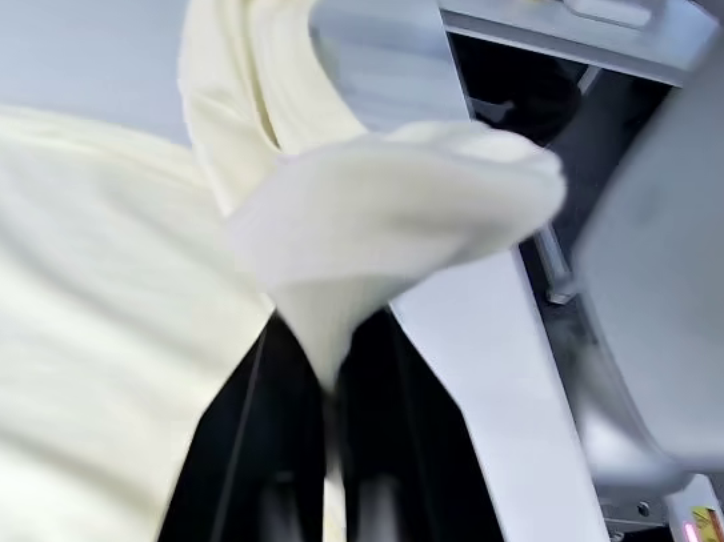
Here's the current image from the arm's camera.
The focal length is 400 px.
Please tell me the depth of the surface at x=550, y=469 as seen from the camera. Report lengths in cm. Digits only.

20.4

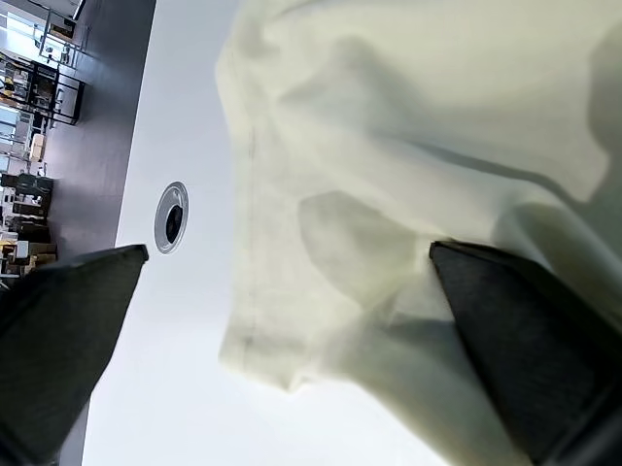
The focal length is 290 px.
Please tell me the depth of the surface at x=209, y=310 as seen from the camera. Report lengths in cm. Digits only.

21.8

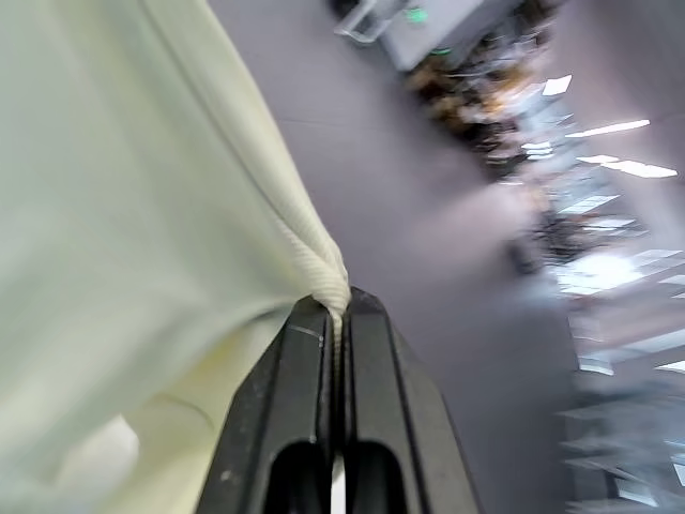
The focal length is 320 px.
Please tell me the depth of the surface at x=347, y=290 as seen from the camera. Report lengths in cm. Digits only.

8.1

